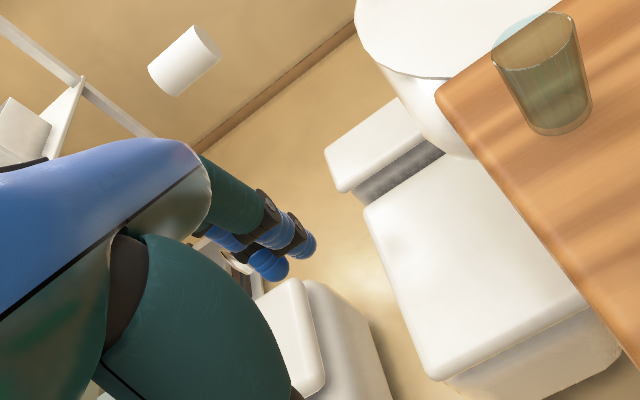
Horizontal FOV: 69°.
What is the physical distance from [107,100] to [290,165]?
81.4 centimetres

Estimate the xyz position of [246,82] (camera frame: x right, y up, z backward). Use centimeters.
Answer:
(-39.4, 63.0, -251.7)

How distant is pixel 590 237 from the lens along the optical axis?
0.31 metres

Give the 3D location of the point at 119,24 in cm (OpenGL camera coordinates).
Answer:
(-93.9, 82.2, -219.7)

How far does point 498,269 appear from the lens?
0.85 meters

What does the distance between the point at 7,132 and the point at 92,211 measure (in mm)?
1400

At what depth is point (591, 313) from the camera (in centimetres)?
81.0

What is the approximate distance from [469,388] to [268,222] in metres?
0.85

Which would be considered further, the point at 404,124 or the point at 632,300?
the point at 404,124

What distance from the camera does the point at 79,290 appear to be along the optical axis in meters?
0.07

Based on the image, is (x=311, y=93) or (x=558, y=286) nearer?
(x=558, y=286)

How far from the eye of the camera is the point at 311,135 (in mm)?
2159

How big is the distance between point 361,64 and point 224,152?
0.88 meters

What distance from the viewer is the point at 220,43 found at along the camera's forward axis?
2.35 m

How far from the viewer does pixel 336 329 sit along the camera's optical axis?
3.767 ft

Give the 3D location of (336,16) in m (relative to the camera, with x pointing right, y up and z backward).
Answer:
(0.084, 0.931, -2.382)

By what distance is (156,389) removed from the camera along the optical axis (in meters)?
0.08

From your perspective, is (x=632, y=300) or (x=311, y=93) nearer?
(x=632, y=300)

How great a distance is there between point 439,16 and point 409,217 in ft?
1.78

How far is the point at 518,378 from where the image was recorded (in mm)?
884

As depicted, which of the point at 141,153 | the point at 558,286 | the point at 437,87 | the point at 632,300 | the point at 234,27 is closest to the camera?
the point at 141,153

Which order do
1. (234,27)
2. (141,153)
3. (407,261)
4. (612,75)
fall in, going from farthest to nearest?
1. (234,27)
2. (407,261)
3. (612,75)
4. (141,153)

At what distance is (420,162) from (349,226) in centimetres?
60.2
